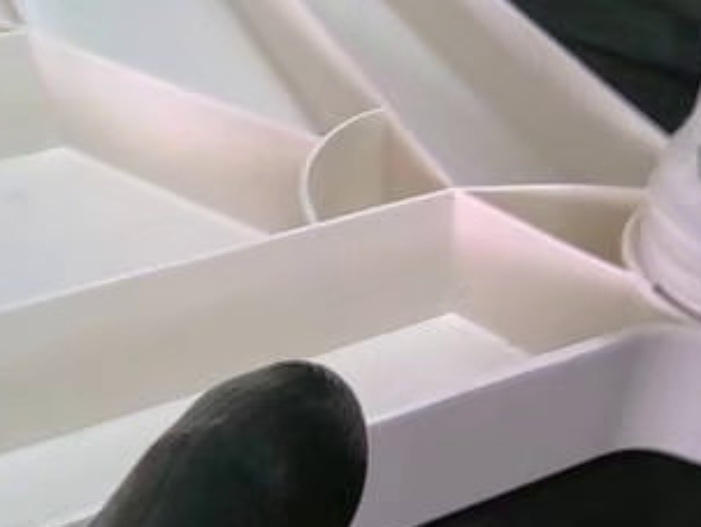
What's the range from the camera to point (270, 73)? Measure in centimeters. 17.8 cm
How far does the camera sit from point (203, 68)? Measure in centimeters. 18.3 cm
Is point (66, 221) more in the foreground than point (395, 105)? yes
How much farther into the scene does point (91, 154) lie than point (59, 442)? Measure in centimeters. 4.4 cm
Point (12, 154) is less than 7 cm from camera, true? no
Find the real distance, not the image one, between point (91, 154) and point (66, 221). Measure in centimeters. 1.6 cm
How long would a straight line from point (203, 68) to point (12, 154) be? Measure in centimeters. 4.0 cm
